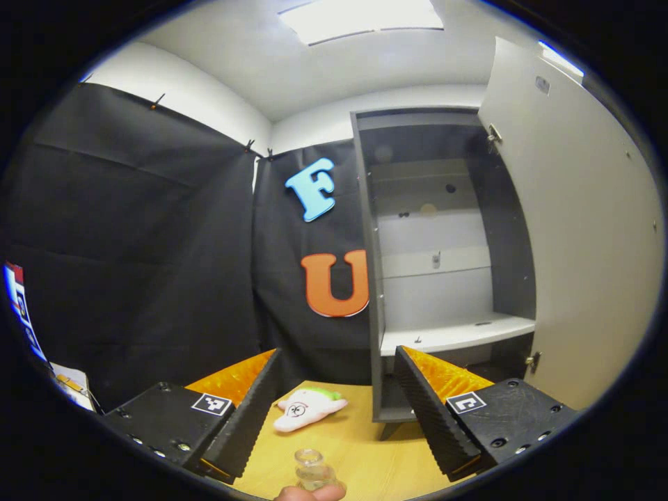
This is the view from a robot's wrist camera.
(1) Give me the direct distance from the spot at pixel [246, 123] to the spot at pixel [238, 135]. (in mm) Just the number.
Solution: 234
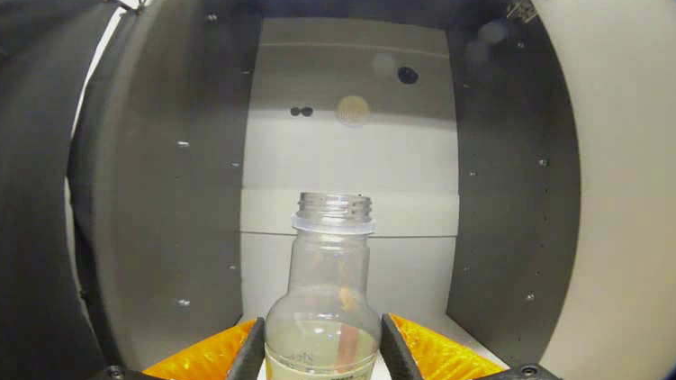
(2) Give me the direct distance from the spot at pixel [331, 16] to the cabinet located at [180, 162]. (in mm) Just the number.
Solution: 436
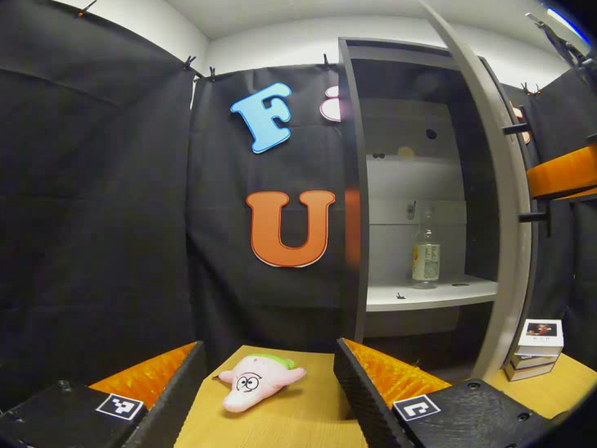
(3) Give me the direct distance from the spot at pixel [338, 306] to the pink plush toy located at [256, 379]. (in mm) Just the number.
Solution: 445
